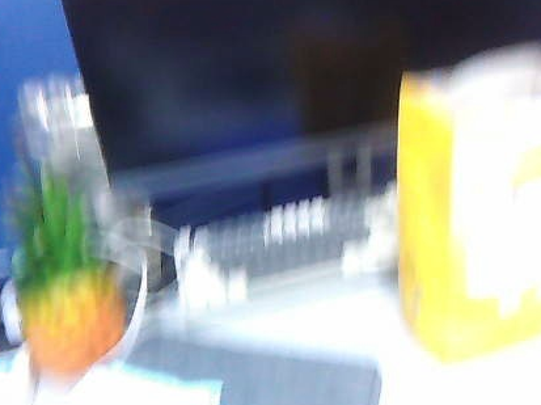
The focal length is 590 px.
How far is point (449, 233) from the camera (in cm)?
50.5
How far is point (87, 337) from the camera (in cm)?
60.1
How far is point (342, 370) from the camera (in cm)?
56.0
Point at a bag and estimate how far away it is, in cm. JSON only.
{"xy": [498, 207], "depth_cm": 49.3}
